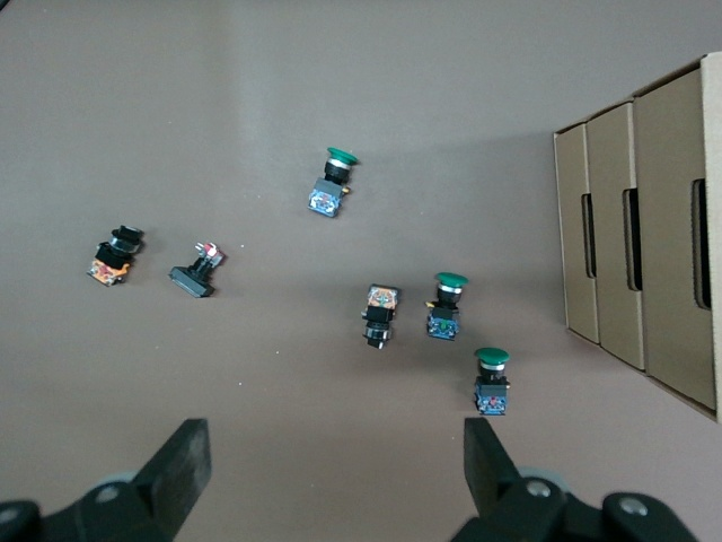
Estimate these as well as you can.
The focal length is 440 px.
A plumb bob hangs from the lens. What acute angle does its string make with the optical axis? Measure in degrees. 7 degrees
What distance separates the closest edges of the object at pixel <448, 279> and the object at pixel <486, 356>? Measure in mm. 87 mm
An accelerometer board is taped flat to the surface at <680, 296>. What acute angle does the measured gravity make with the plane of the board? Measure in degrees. 2 degrees
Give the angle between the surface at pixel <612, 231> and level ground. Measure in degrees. 90 degrees
